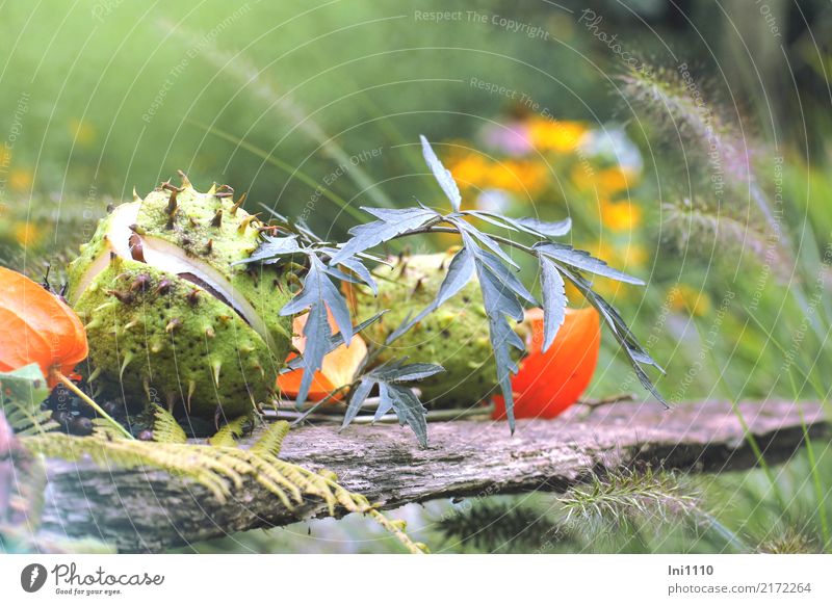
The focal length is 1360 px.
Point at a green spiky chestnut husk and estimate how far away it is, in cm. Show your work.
Pixel: (181, 305)
Opposite edges: (127, 203), (241, 413)
Span in pixels = √((241 - 127)² + (413 - 203)²) = 239 px
Physical span ≈ 5.4 cm
Distance = focal length × physical span / span in pixels = 1360 × 5.4 / 239 = 30.7 cm
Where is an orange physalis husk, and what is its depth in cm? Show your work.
Pixel: (554, 366)
Opposite edges: (519, 417), (594, 309)
Span in pixels = √((594 - 519)² + (417 - 309)²) = 131 px
Physical span ≈ 3.7 cm
Distance = focal length × physical span / span in pixels = 1360 × 3.7 / 131 = 38.4 cm
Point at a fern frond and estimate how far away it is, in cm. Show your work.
Pixel: (221, 470)
Opposite edges: (24, 439), (423, 545)
Span in pixels = √((423 - 24)² + (545 - 439)²) = 413 px
Physical span ≈ 8.6 cm
Distance = focal length × physical span / span in pixels = 1360 × 8.6 / 413 = 28.3 cm
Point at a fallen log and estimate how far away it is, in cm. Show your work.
Pixel: (429, 469)
Opposite edges: (48, 513), (822, 419)
Span in pixels = √((822 - 48)² + (513 - 419)²) = 780 px
Physical span ≈ 19.5 cm
Distance = focal length × physical span / span in pixels = 1360 × 19.5 / 780 = 34.0 cm
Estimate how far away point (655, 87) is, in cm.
40.8
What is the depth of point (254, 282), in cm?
30.9
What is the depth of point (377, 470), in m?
0.325
